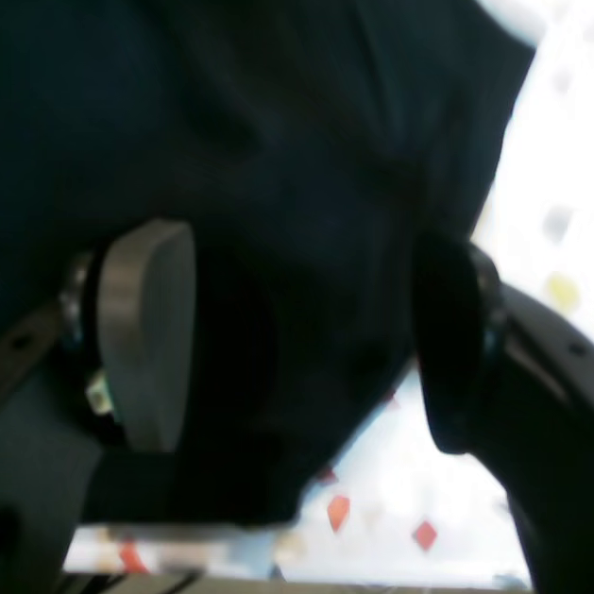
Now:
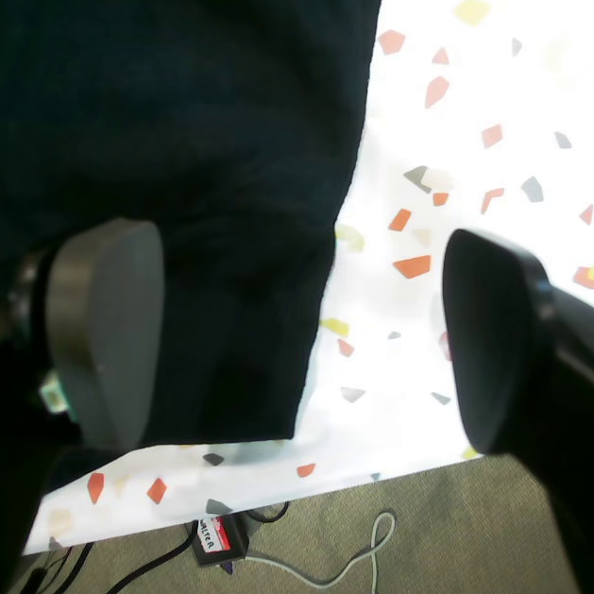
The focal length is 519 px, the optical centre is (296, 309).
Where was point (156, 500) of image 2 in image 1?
[415, 546]
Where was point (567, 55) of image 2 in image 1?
out of view
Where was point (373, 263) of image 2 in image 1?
out of view
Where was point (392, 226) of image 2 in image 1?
out of view
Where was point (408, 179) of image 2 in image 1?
out of view
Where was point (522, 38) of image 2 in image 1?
out of view
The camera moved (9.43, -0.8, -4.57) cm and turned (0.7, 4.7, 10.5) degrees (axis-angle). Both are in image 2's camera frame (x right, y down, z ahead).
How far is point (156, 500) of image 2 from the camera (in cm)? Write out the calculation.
In image 1: (415, 546)
Lens distortion: small
Corrected for the turn = (415, 546) rotated by (-0.7, -4.7, -10.5) degrees = (413, 528)
Shift in x = 413 - 156 = 257 px
Pixels from centre = 413 - 296 = 117 px
Depth = (focal length × move right - pixels from centre × move ahead) / shift = (519 × 9.43 - 117 × (-4.57)) / 257 = (4894.17 - (-534.69)) / 257 = 5428.86 / 257 = 21.1 cm
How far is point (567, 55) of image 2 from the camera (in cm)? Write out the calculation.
In image 1: out of view, so can't triangulate
Depth by eye ≈ 18.4 cm
